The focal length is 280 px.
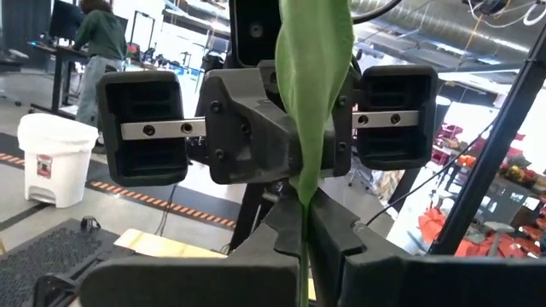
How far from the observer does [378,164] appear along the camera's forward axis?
163 millimetres

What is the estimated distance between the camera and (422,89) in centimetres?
16.1

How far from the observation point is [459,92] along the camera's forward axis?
4254 mm

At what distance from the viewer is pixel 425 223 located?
8.743 ft

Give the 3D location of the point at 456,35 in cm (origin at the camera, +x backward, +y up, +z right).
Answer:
(-365.7, 161.9, 243.2)

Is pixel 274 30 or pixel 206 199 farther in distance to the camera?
pixel 206 199

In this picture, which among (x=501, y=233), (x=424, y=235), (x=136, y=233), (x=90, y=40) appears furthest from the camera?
(x=90, y=40)

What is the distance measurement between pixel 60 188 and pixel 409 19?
4.37 m

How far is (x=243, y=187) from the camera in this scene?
335.7cm

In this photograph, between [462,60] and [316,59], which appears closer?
[316,59]

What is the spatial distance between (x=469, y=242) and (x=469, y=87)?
293.8 centimetres

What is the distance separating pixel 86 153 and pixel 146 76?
7.590 ft

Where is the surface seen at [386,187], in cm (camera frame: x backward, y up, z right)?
(-450.9, -50.5, 181.4)

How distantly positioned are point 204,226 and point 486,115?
14.025ft

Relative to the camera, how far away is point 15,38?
366.0 centimetres

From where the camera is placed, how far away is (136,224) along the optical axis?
2.11 meters

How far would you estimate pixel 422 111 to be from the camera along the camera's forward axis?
0.16 metres

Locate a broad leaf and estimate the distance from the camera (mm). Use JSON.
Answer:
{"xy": [315, 85], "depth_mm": 77}
